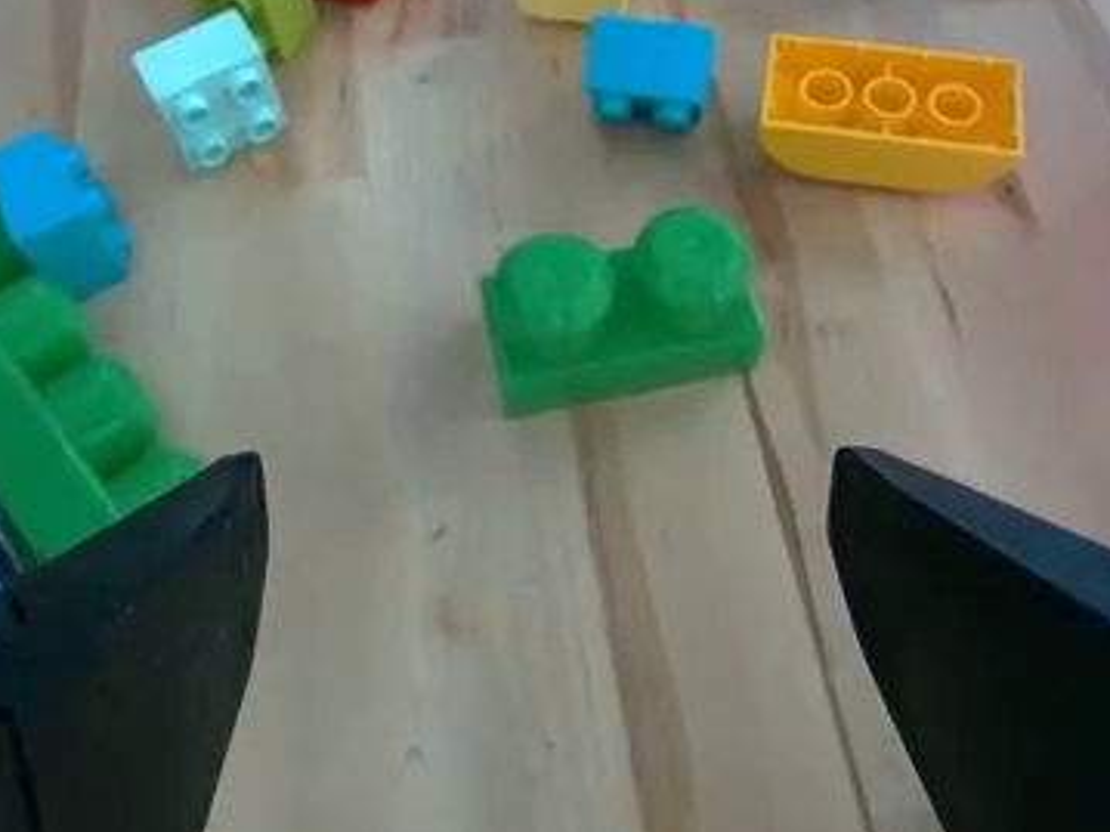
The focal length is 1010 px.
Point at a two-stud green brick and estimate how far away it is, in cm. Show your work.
Location: (619, 317)
Edges: (490, 334), (753, 282)
Apparent size = √((753 − 490)² + (334 − 282)²) = 268 px
True size ≈ 6.0 cm
Distance = focal length × true size / apparent size = 1010 × 6.0 / 268 = 22.6 cm
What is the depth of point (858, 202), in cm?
26.9
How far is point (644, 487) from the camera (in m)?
0.237
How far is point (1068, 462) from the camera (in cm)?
23.2
